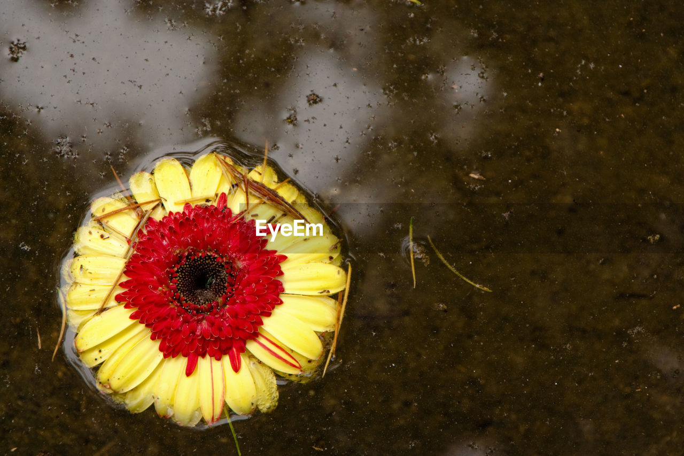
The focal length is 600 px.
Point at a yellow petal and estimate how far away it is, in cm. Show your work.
Pixel: (312, 278)
Edge pixels: (279, 278), (346, 279)
Apparent span = √((346 - 279)² + (279 - 278)²) = 67 px
Physical span ≈ 2.3 cm
Depth = focal length · physical span / apparent span = 600 · 2.3 / 67 = 20.6 cm
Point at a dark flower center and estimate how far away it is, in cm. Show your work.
Pixel: (203, 282)
Edge pixels: (176, 295), (233, 268)
Apparent span = √((233 - 176)² + (295 - 268)²) = 63 px
Physical span ≈ 2.2 cm
Depth = focal length · physical span / apparent span = 600 · 2.2 / 63 = 21.0 cm
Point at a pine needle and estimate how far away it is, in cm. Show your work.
Pixel: (339, 319)
Edge pixels: (324, 377), (351, 264)
Apparent span = √((351 - 324)² + (377 - 264)²) = 116 px
Physical span ≈ 4.2 cm
Depth = focal length · physical span / apparent span = 600 · 4.2 / 116 = 21.7 cm
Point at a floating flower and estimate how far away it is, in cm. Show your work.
Pixel: (202, 290)
Edge pixels: (75, 339), (339, 240)
Apparent span = √((339 - 75)² + (339 - 240)²) = 282 px
Physical span ≈ 9.9 cm
Depth = focal length · physical span / apparent span = 600 · 9.9 / 282 = 21.1 cm
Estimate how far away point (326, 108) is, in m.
0.218
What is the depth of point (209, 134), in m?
0.218
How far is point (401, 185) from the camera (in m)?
0.217
